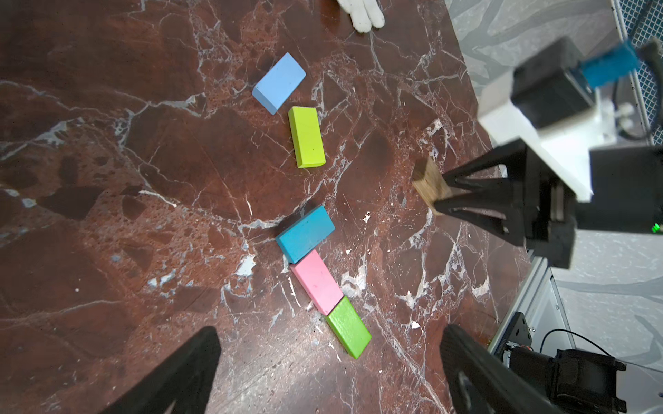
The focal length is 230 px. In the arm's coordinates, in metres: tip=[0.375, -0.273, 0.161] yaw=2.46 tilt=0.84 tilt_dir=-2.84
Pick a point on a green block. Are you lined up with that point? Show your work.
Green block: pixel (346, 324)
Going straight down, the gripper lands at: (248, 291)
Offset right in the picture ≈ 0.103 m
Offset up in the picture ≈ -0.036 m
Picture right, in the arm's axes = (cos(yaw), sin(yaw)) = (cos(2.46), sin(2.46)) = (-0.777, 0.630)
Picture up, in the arm's axes = (-sin(yaw), cos(yaw)) = (-0.630, -0.777)
Move = offset right × picture right + offset up × picture up = 0.103 × (-0.777, 0.630) + (-0.036) × (-0.630, -0.777) = (-0.057, 0.093) m
Goal = tip + move = (0.375, -0.273) + (-0.057, 0.093) = (0.318, -0.180) m
Length of the move = √((-0.057)² + 0.093²) = 0.109 m
Lined up (within 0.02 m)? 0.109 ≥ 0.02, so no
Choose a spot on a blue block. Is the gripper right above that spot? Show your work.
Blue block: pixel (284, 76)
Going straight down, the gripper lands at: (248, 291)
Offset right in the picture ≈ 0.019 m
Offset up in the picture ≈ 0.208 m
Picture right, in the arm's axes = (cos(yaw), sin(yaw)) = (cos(2.46), sin(2.46)) = (-0.777, 0.630)
Picture up, in the arm's axes = (-sin(yaw), cos(yaw)) = (-0.630, -0.777)
Move = offset right × picture right + offset up × picture up = 0.019 × (-0.777, 0.630) + 0.208 × (-0.630, -0.777) = (-0.146, -0.150) m
Goal = tip + move = (0.375, -0.273) + (-0.146, -0.150) = (0.229, -0.423) m
Length of the move = √((-0.146)² + (-0.150)²) = 0.209 m
Lined up (within 0.02 m)? 0.209 ≥ 0.02, so no
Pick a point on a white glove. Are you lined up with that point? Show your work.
White glove: pixel (371, 19)
Going straight down, the gripper lands at: (248, 291)
Offset right in the picture ≈ 0.152 m
Offset up in the picture ≈ 0.357 m
Picture right, in the arm's axes = (cos(yaw), sin(yaw)) = (cos(2.46), sin(2.46)) = (-0.777, 0.630)
Picture up, in the arm's axes = (-sin(yaw), cos(yaw)) = (-0.630, -0.777)
Move = offset right × picture right + offset up × picture up = 0.152 × (-0.777, 0.630) + 0.357 × (-0.630, -0.777) = (-0.343, -0.182) m
Goal = tip + move = (0.375, -0.273) + (-0.343, -0.182) = (0.032, -0.455) m
Length of the move = √((-0.343)² + (-0.182)²) = 0.388 m
Lined up (within 0.02 m)? 0.388 ≥ 0.02, so no
